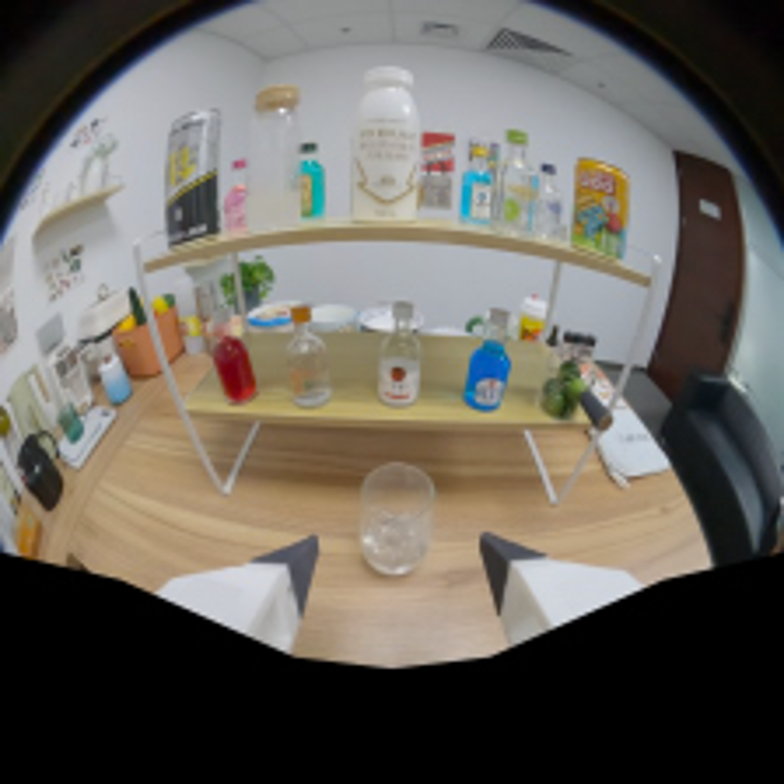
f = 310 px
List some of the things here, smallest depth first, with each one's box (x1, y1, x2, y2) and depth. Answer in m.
1. clear glass bottle: [494, 130, 539, 238], 0.172 m
2. yellow beverage can: [570, 158, 630, 259], 0.174 m
3. clear glass bottle: [462, 144, 494, 224], 0.255 m
4. clear glass bottle: [301, 144, 326, 217], 0.261 m
5. clear glass bottle: [287, 304, 332, 406], 0.261 m
6. clear glass bottle: [214, 308, 256, 402], 0.263 m
7. clear glass bottle: [378, 301, 420, 406], 0.264 m
8. small pink bottle: [224, 158, 248, 234], 0.267 m
9. clear glass bottle: [466, 308, 511, 413], 0.271 m
10. clear glass bottle: [532, 164, 567, 242], 0.274 m
11. clear drinking glass: [360, 462, 434, 574], 0.303 m
12. two-tier shelf rack: [133, 220, 662, 504], 0.386 m
13. white bottle: [172, 270, 206, 354], 0.671 m

